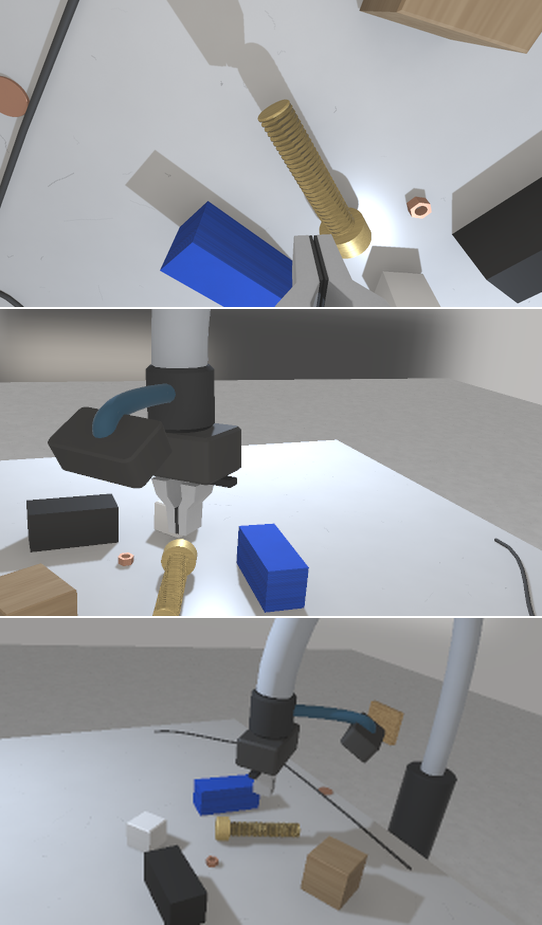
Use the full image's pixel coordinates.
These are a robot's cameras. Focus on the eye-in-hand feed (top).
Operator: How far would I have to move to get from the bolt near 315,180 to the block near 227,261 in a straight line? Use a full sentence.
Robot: The distance from the bolt near 315,180 to the block near 227,261 is 7.5 cm.
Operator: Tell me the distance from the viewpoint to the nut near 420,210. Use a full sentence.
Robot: The z-distance from the camera to the nut near 420,210 is 18.6 cm.
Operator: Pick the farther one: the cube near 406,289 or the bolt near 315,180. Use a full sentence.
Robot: Comparing the bolt near 315,180 and the cube near 406,289, the more distant object is the cube.
